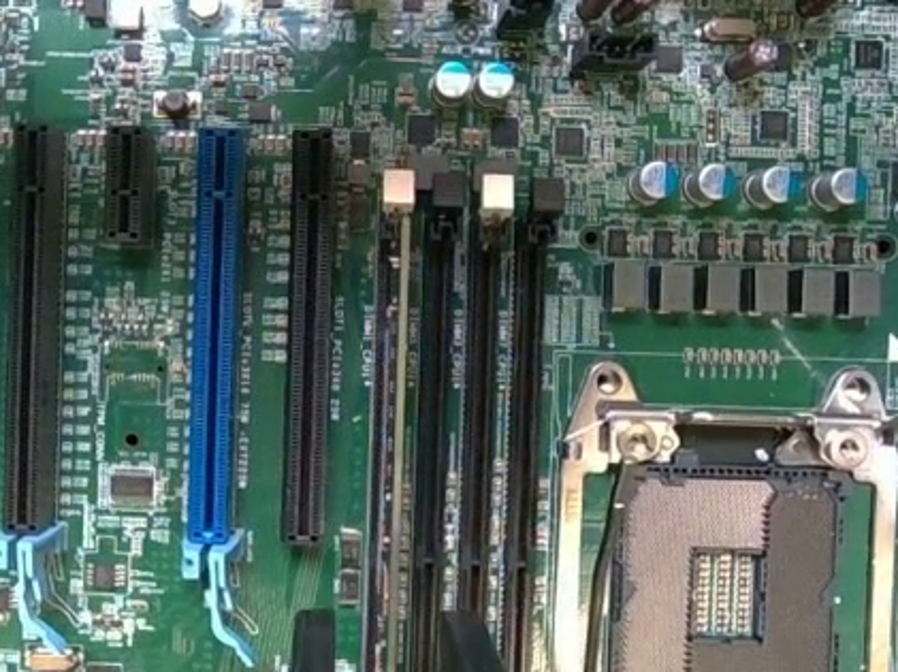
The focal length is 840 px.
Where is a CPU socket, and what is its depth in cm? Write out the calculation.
Pixel: (734, 579)
Opposite edges: (553, 564), (894, 573)
Size in the image = sqrt((894 - 553)^2 + (573 - 564)^2) = 341 px
Real size ≈ 7.8 cm
Depth = focal length * real size / size in the image = 840 * 7.8 / 341 = 19.2 cm
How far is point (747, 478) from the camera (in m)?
0.188
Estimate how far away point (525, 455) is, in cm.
18.9
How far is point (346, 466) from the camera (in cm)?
19.1
